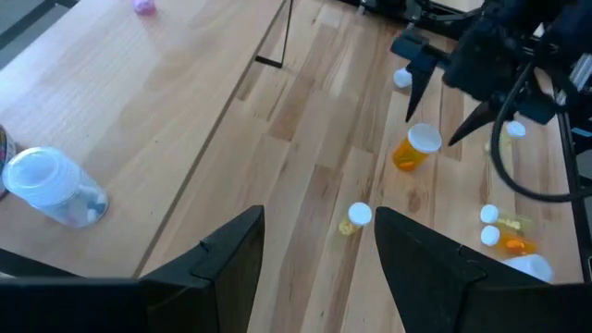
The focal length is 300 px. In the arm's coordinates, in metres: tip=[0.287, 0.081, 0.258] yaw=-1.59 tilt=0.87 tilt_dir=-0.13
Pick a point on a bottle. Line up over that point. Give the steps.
Bottle: at (46, 179)
Where the gripper would land: (276, 302)
Gap right in the image ≈ -0.147 m
Gap up in the image ≈ 0.040 m
Image right, in the arm's axes = (cos(yaw), sin(yaw)) = (cos(-1.59), sin(-1.59)) = (-0.019, -1.000)
Image up, in the arm's axes = (-sin(yaw), cos(yaw)) = (1.000, -0.019)
Move = gap right × image right + gap up × image up = -0.147 × (-0.019, -1.000) + 0.040 × (1.000, -0.019) = (0.043, 0.146) m
Target = tip + move = (0.287, 0.081) + (0.043, 0.146) = (0.330, 0.227) m
Length of the move = √(0.043² + 0.146²) = 0.152 m
Lined up already (within 0.02 m)? 0.152 ≥ 0.02, so no
